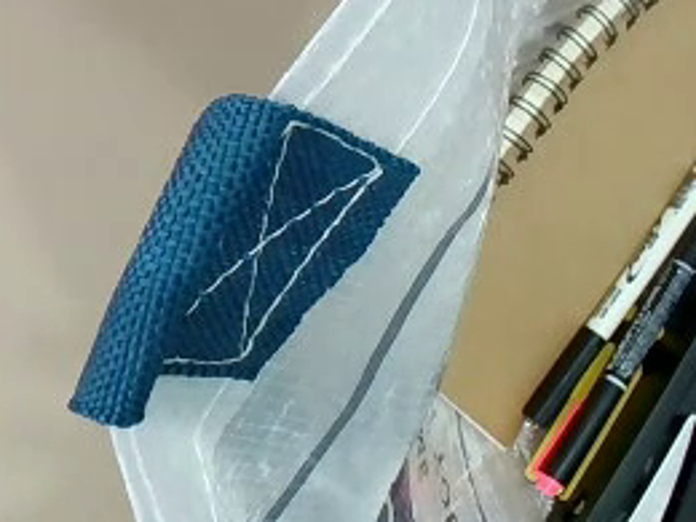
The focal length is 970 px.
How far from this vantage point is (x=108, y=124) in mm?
372

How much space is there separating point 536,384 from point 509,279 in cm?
7.4

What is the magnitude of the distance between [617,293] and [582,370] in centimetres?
2.9

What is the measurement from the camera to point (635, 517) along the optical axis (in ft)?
1.038

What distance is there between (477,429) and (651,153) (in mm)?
107

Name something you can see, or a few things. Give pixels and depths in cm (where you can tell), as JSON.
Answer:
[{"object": "spiral notebook", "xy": [673, 121], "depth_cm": 27.5}, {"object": "navy strap", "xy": [244, 252]}]

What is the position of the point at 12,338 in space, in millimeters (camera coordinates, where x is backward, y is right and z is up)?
(-362, -131, -30)

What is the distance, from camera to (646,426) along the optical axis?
0.309 meters

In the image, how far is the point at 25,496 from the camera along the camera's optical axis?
14.04 inches

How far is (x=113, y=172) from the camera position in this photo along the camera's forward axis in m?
0.370

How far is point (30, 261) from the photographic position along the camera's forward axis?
366 mm

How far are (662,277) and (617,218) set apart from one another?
4.7 centimetres

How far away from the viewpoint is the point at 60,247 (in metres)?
0.366

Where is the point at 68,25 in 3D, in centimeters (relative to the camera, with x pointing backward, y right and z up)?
(-37.5, -11.2, 9.7)

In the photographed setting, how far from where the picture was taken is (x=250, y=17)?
376 mm
